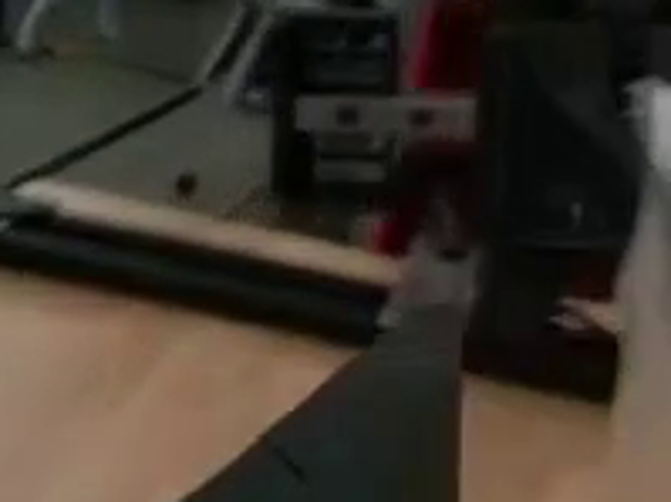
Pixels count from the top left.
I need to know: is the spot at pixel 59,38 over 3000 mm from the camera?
yep
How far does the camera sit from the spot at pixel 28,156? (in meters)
It's 3.528 m away.
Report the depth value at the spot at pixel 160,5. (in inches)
Close to 197.3 in.
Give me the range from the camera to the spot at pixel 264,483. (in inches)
The depth is 2.8 in.
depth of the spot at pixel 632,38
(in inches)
12.1 in from the camera.
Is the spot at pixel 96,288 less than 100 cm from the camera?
yep
